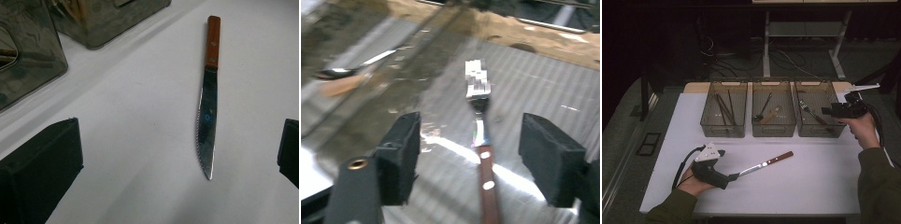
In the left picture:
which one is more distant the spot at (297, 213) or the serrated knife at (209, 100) serrated knife at (209, 100)
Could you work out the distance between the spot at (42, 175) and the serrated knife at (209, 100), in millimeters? 140
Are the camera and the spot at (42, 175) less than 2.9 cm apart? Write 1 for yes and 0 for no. 0
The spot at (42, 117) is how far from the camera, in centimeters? 16.1
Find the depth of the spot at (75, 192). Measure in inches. 5.0
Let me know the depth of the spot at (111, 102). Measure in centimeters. 17.2
